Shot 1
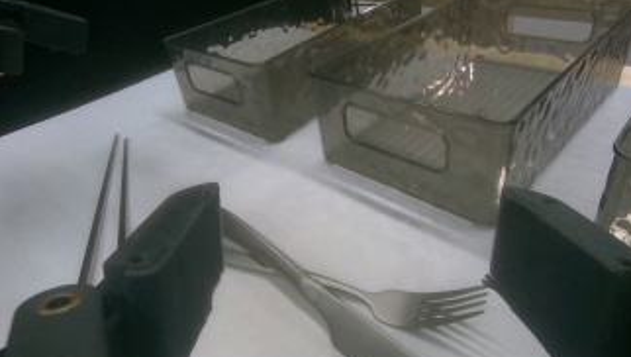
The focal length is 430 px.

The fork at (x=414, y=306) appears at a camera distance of 9.0 inches.
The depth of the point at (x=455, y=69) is 18.1 inches.
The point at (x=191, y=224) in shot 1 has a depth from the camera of 3.1 inches.
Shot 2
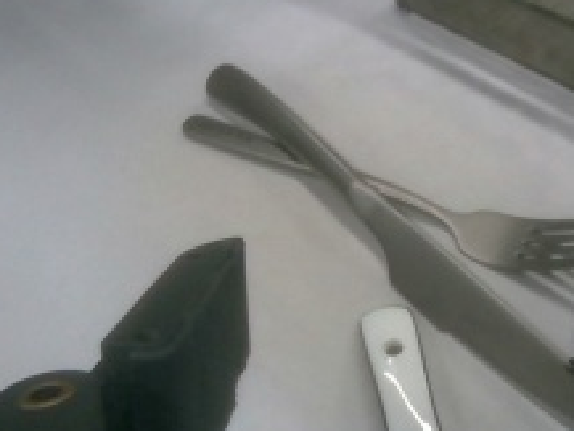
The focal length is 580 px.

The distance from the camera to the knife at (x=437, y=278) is 7.5 inches.
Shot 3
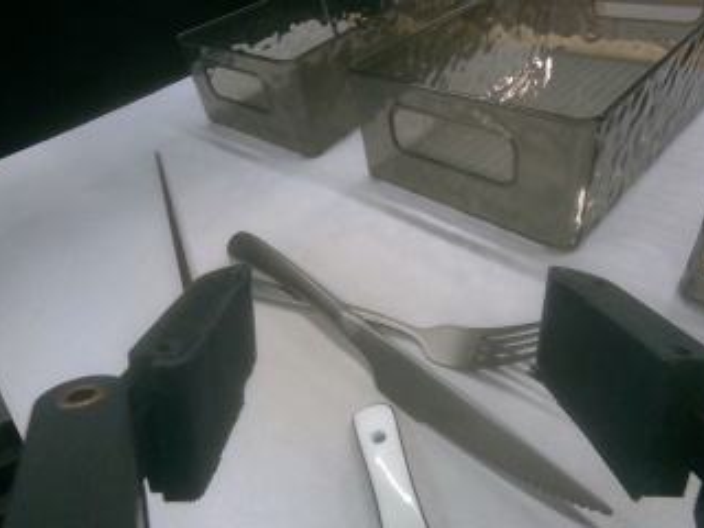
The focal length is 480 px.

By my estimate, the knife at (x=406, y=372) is 8.4 inches from the camera.
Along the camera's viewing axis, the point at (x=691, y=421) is 2.7 inches out.
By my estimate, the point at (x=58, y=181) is 16.3 inches from the camera.
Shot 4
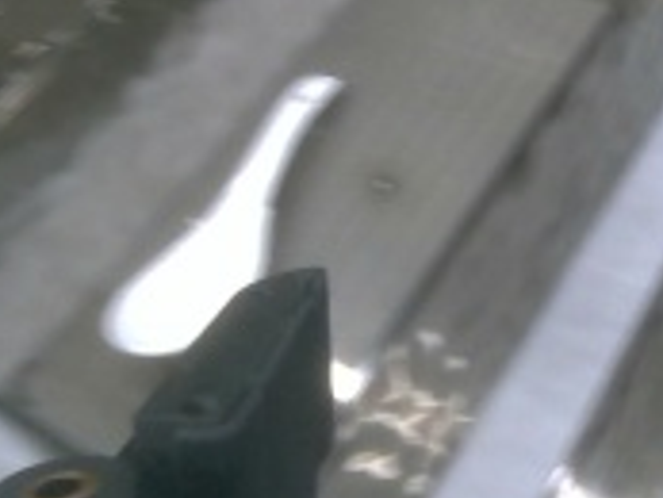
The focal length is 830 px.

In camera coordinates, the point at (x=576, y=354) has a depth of 9.7 inches.
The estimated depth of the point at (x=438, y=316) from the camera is 7.7 inches.
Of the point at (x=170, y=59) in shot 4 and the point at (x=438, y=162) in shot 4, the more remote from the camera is the point at (x=170, y=59) in shot 4.
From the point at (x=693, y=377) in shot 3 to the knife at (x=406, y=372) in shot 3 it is 6.0 inches.
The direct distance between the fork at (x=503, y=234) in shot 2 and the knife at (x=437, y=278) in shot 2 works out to 1.2 inches.
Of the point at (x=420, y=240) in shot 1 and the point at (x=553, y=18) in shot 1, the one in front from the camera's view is the point at (x=420, y=240) in shot 1.
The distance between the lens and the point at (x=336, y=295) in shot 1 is 9.7 inches.
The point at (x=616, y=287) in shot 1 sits 2.5 inches from the camera.
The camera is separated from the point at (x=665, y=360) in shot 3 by 2.6 inches.
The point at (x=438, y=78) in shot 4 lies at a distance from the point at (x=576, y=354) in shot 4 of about 5.1 inches.
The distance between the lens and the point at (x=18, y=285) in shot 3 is 12.4 inches.
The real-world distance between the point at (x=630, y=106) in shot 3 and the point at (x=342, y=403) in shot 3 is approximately 7.5 inches.
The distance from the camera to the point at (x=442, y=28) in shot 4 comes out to 13.4 inches.
